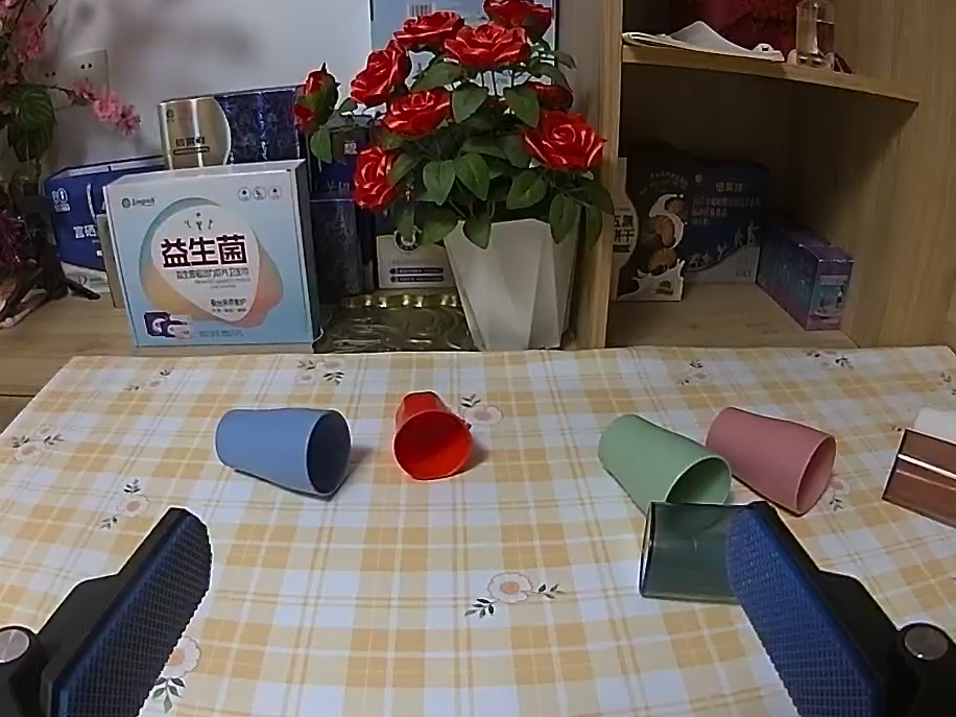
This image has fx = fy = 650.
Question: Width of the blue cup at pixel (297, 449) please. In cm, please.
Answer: 6.5cm

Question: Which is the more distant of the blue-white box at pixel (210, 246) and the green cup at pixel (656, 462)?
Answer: The blue-white box

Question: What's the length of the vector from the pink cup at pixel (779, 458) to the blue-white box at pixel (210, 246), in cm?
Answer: 70.2cm

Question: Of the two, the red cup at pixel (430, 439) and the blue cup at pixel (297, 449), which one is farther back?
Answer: The red cup

